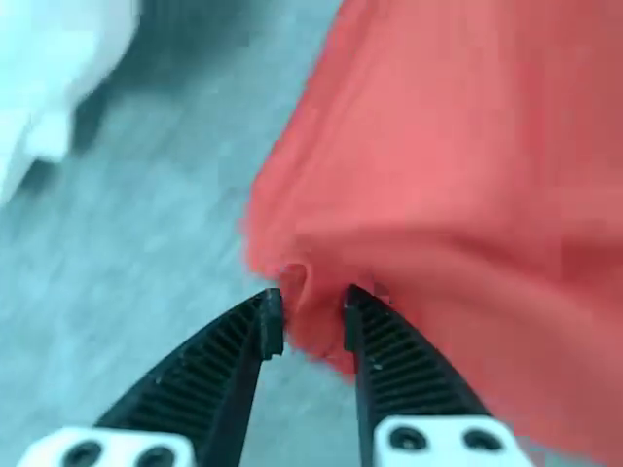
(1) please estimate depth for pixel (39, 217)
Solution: Approximately 13.8 cm.
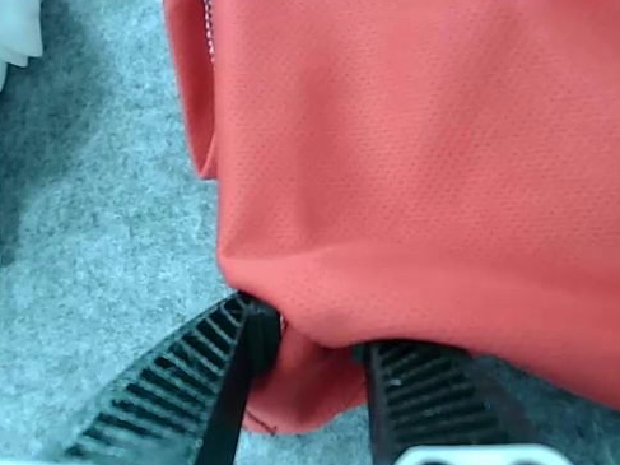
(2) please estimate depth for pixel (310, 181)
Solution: Approximately 11.9 cm.
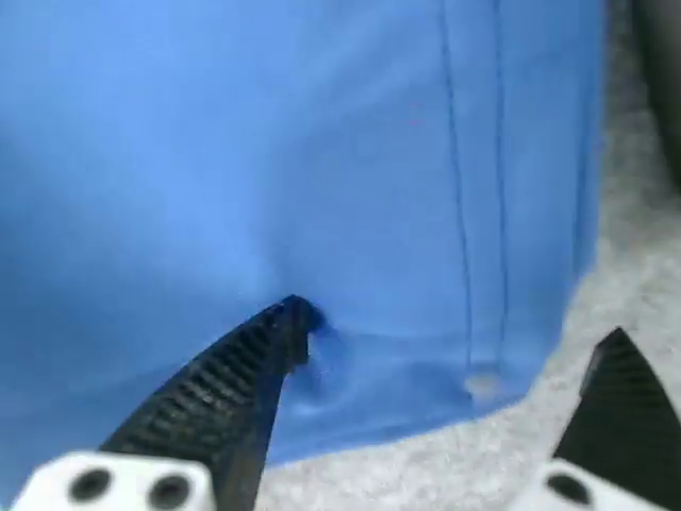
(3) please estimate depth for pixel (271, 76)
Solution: Approximately 10.0 cm.
